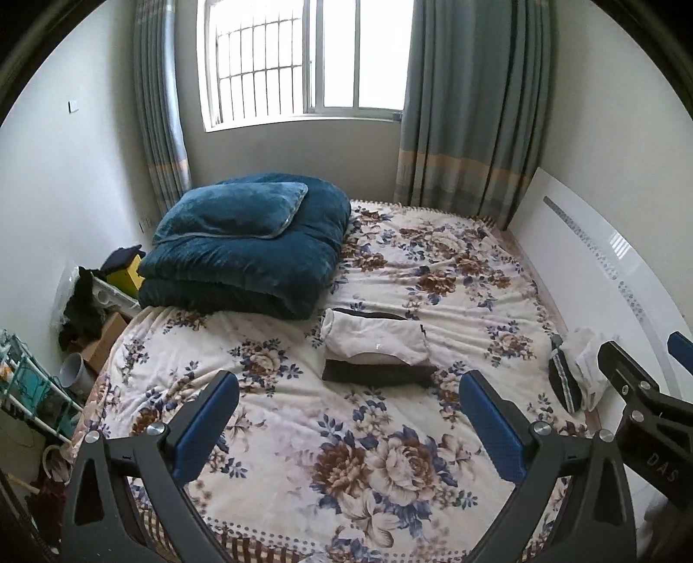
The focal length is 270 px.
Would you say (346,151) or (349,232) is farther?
(346,151)

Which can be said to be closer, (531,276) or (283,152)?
(531,276)

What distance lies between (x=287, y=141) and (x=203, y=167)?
0.771m

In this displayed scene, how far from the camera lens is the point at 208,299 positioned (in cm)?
90.0

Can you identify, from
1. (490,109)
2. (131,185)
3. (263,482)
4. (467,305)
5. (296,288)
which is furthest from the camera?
(131,185)

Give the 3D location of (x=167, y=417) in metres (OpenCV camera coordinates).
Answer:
(-0.549, 0.376, 0.604)

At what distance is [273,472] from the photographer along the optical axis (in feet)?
1.797

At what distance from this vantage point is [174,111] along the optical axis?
4.287 ft

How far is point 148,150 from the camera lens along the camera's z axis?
1.441 metres

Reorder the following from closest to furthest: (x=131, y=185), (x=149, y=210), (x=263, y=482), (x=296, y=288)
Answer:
(x=263, y=482) → (x=296, y=288) → (x=131, y=185) → (x=149, y=210)

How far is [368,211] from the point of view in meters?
1.467

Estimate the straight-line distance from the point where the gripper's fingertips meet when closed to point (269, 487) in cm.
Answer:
62.5

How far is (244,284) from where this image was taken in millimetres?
830

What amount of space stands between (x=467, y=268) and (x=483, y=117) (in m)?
1.009

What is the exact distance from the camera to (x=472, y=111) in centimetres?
120.5

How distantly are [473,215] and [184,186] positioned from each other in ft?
7.129

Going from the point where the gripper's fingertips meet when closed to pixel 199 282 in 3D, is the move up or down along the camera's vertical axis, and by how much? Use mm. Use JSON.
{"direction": "up", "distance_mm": 77}

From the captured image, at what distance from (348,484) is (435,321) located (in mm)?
628

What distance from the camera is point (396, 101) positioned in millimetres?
1429

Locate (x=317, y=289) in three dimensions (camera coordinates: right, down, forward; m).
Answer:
(-0.103, -0.014, 0.885)

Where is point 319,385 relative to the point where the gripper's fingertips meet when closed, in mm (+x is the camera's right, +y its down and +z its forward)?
(-86, 235, 620)

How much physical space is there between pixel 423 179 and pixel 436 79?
68.0cm

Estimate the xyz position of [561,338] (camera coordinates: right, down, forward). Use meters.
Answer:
(0.879, 0.186, 0.830)

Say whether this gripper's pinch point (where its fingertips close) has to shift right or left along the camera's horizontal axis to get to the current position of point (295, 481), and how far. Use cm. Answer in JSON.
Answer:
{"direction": "left", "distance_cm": 13.2}

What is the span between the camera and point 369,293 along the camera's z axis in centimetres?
101.5

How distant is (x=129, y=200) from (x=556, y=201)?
295.4 centimetres
